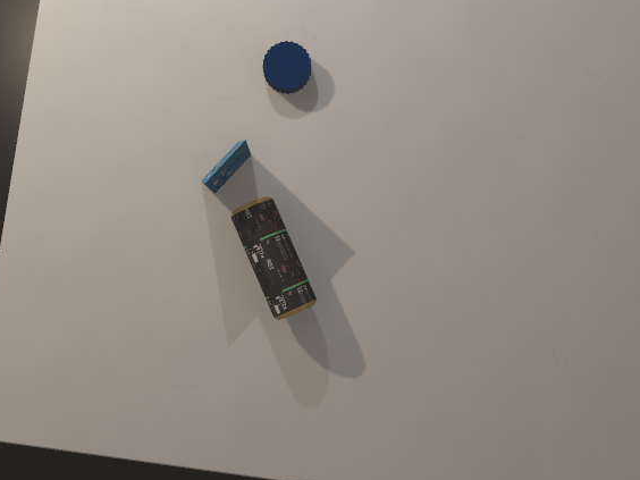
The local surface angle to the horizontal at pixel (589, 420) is 0°.
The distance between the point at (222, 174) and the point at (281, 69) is 14.6 cm.
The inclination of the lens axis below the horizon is 86°.
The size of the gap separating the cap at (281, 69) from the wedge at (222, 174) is 7.7 cm.
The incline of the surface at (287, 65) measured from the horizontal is 0°.
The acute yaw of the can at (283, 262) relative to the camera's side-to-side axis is 66°.
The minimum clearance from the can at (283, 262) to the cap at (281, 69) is 12.9 cm.
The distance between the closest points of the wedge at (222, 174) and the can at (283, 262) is 3.4 cm.
